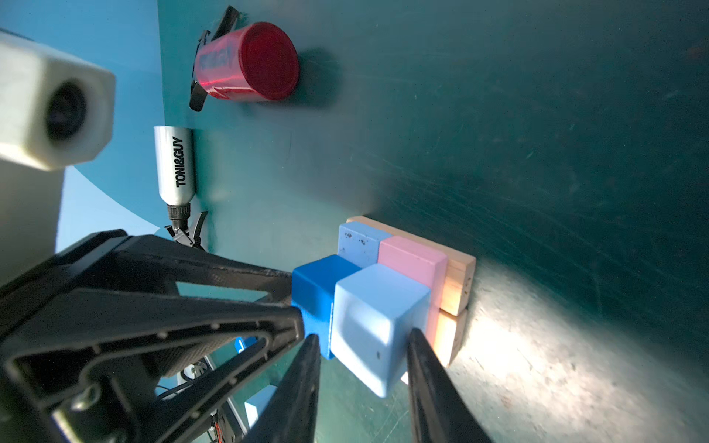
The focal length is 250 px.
Q1. Express the location of the bottle relative to the camera as a 3D vector in centimeters, with the axes being x right, y down, z forward.
A1. (-27.0, -9.0, 36.7)

